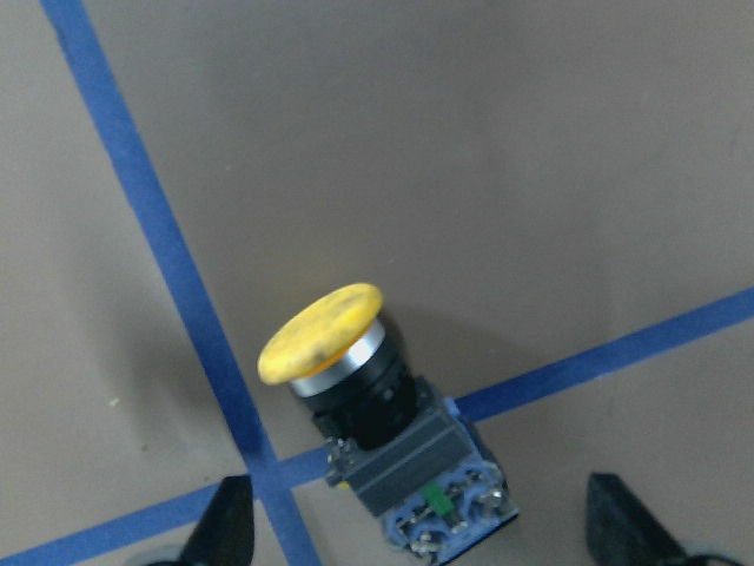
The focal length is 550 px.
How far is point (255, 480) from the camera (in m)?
0.173
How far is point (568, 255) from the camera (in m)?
0.168
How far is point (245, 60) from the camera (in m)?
0.151
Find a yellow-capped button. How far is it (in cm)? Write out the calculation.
Position in the image: (315, 339)
Endpoints: (261, 379), (378, 291)
Size in the image = √((378 − 261)² + (379 − 291)²) = 146 px
True size ≈ 3.8 cm
Distance = focal length × true size / size in the image = 550 × 3.8 / 146 = 14.3 cm
